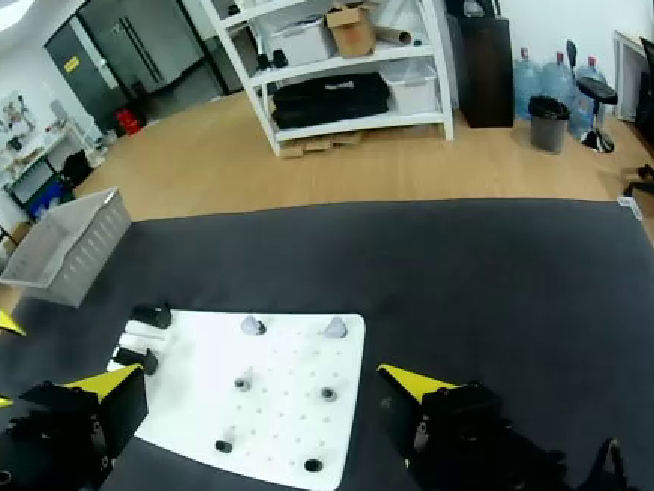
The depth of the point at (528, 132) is 164.3 cm.
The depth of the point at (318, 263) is 35.3 cm.
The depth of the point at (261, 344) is 29.1 cm.
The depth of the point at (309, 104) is 187.1 cm.
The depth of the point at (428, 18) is 124.1 cm.
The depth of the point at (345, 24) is 131.3 cm.
